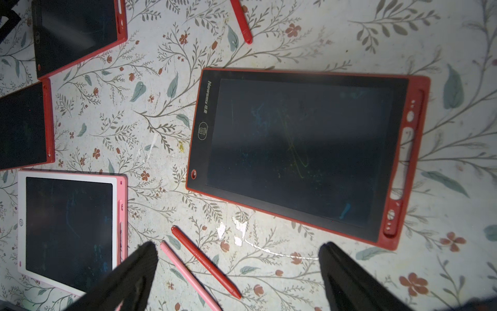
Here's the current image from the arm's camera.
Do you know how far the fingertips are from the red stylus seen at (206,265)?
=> 0.146 metres
